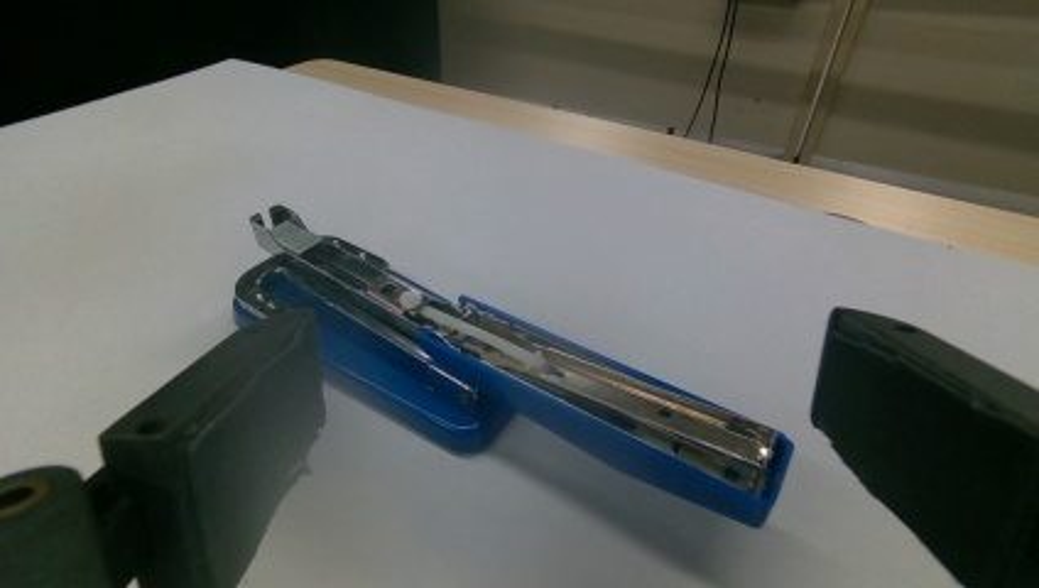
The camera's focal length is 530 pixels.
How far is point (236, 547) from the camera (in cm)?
6.3
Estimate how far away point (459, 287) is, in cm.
24.3
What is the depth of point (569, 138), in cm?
41.5
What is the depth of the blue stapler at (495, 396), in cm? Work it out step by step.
Physical size ≈ 4.6 cm
Endpoints: (471, 451), (529, 324)
Apparent size = √((529 − 471)² + (451 − 324)²) = 140 px
Depth = focal length × physical size / apparent size = 530 × 4.6 / 140 = 17.4 cm
